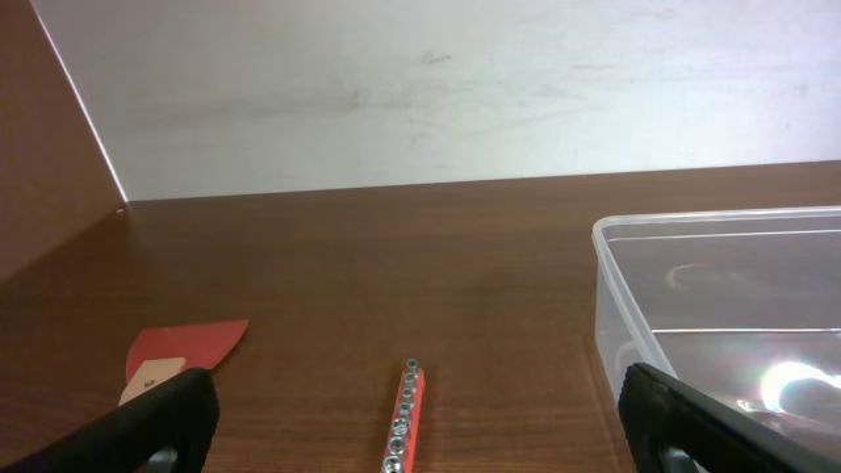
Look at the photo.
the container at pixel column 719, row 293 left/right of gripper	Right
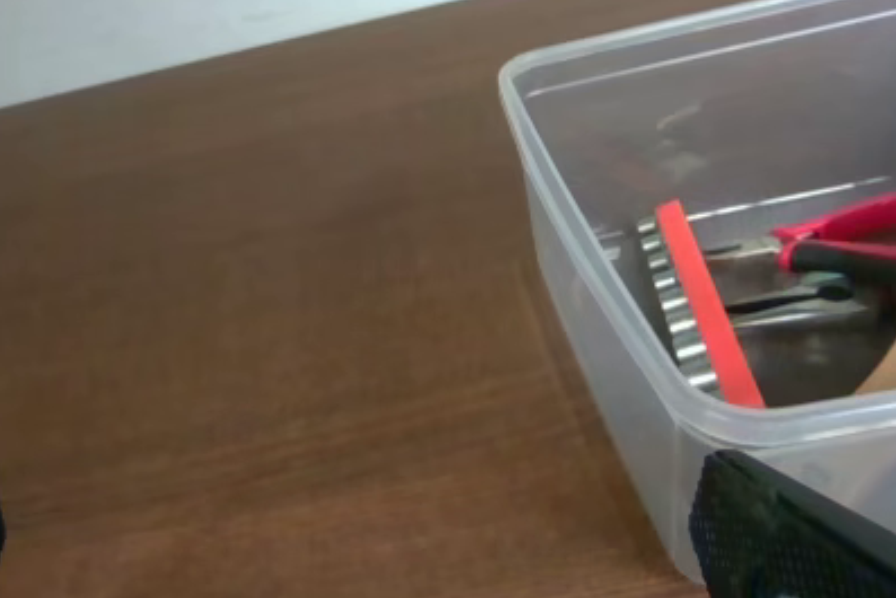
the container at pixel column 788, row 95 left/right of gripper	Right
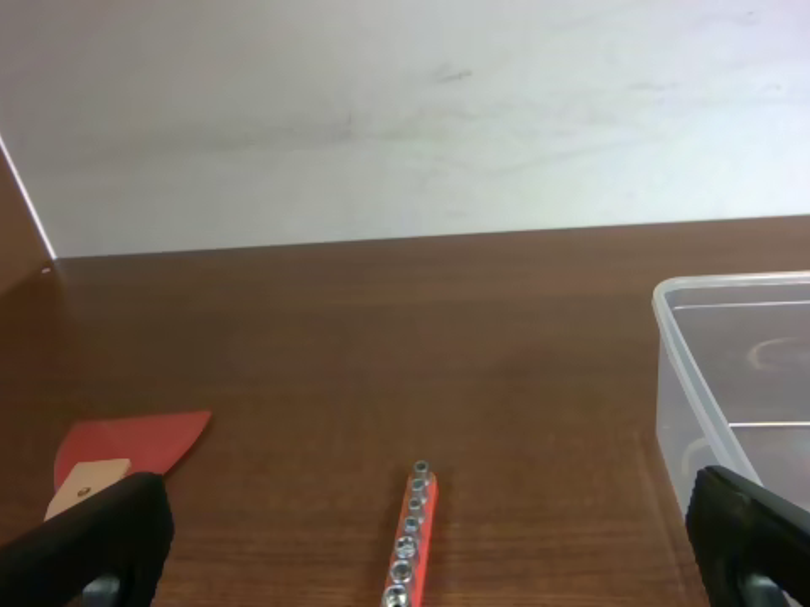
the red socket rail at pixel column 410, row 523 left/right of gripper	Left
